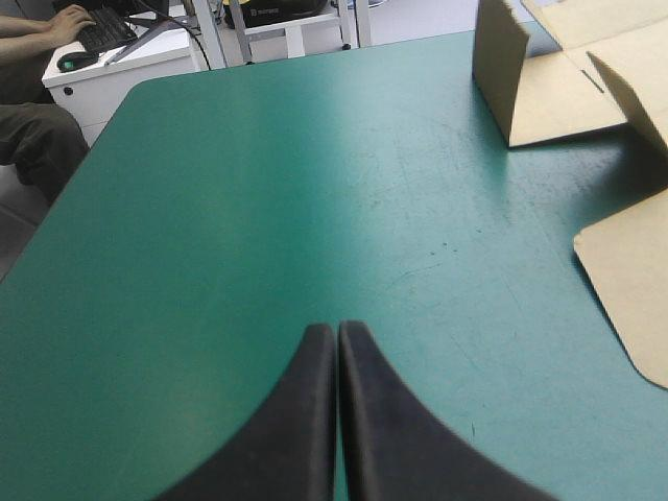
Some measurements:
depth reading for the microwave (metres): not found
the box observed depth (metres): 0.481
